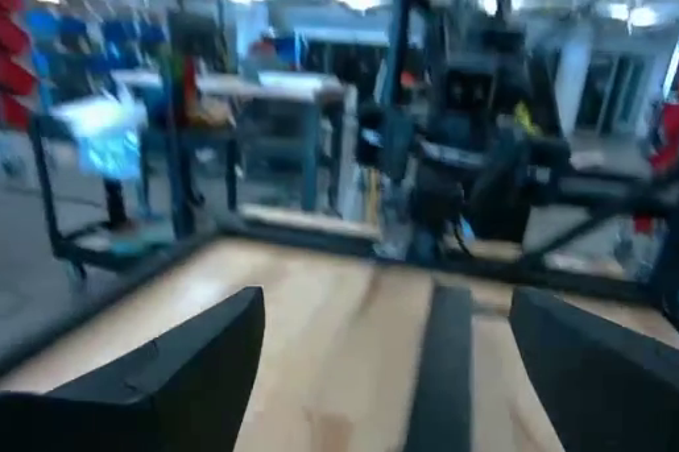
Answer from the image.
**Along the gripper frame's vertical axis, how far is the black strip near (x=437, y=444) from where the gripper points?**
down 24 cm

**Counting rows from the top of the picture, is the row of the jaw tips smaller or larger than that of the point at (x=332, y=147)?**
larger

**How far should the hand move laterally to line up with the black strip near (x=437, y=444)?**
right 6 cm

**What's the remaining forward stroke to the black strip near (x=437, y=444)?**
roughly 18 cm

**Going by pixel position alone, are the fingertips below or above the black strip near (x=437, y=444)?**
above

